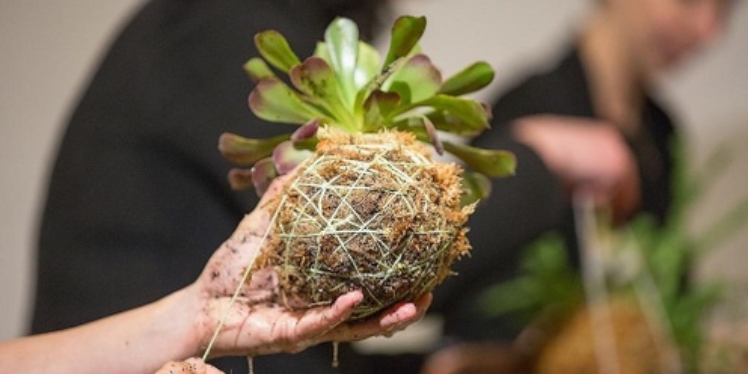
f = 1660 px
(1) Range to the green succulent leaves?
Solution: 85 cm
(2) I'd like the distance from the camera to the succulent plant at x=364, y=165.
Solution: 83 cm
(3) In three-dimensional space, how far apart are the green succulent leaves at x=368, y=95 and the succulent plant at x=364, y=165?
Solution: 4 cm
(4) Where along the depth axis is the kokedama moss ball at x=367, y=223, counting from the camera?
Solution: 82 cm
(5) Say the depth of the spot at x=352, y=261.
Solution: 81 cm
